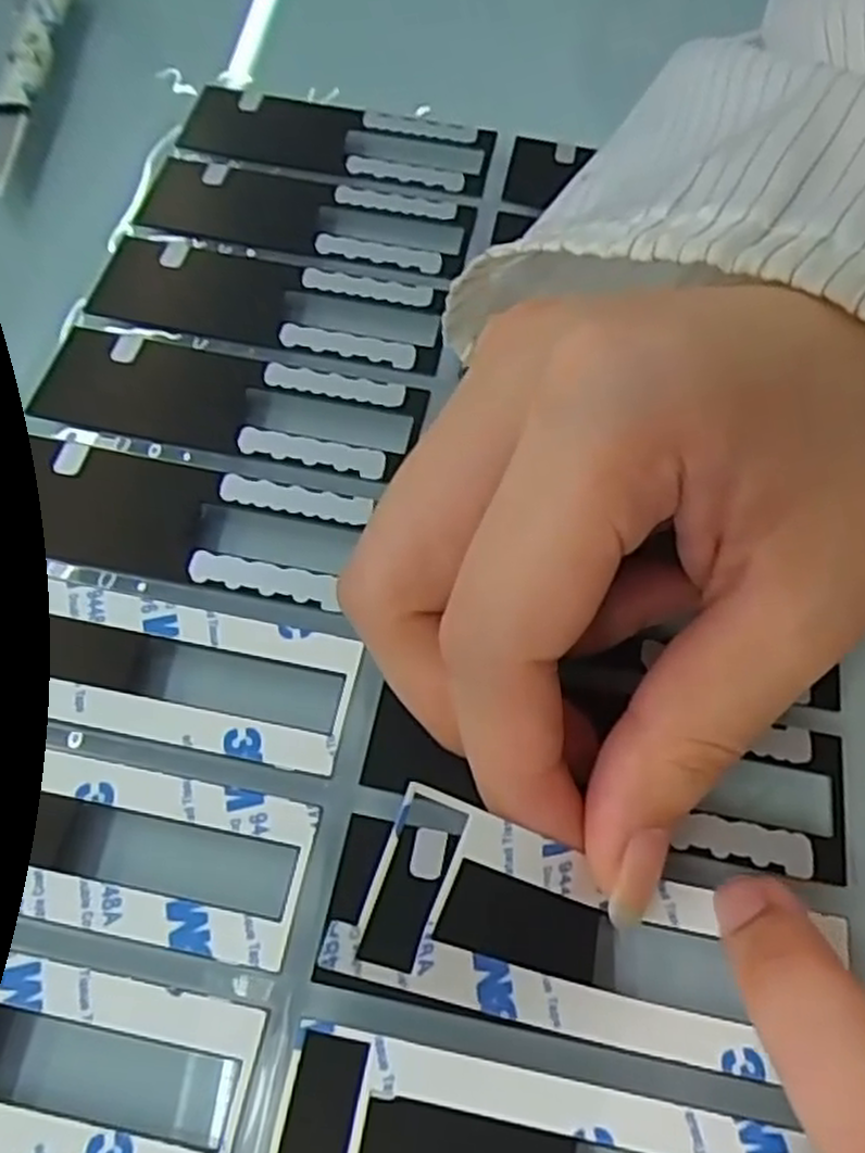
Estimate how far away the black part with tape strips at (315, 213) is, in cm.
22.6
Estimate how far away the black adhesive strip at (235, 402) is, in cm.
19.3
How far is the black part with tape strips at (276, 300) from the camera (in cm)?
21.0
